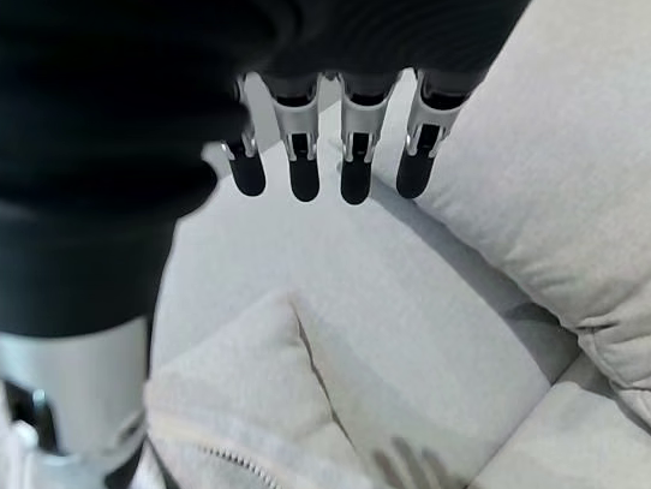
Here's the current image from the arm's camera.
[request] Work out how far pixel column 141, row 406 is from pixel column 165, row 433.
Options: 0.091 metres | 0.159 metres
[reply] 0.159 metres
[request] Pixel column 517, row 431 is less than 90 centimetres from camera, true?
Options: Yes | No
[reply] Yes
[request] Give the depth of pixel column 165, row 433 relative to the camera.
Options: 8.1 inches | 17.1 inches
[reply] 8.1 inches
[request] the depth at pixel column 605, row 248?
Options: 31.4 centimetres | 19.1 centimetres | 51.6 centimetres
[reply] 31.4 centimetres
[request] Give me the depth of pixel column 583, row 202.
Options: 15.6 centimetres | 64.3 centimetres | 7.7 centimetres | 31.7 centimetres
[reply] 31.7 centimetres
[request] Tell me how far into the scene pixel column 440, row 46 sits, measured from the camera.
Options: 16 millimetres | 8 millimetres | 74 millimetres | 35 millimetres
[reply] 74 millimetres
